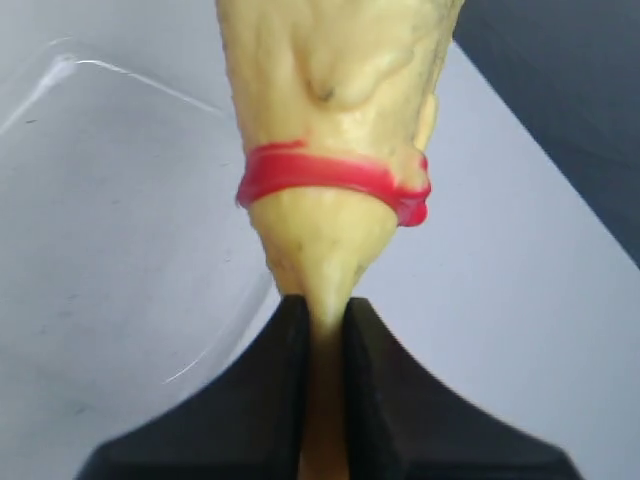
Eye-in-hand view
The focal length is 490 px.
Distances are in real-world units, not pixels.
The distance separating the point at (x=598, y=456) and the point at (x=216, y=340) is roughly 30.5 cm.
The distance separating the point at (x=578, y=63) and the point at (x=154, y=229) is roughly 54.9 cm.
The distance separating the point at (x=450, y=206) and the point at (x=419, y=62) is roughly 31.5 cm.
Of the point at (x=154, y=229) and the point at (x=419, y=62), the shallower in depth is the point at (x=419, y=62).
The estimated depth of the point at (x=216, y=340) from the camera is 35.0 cm.
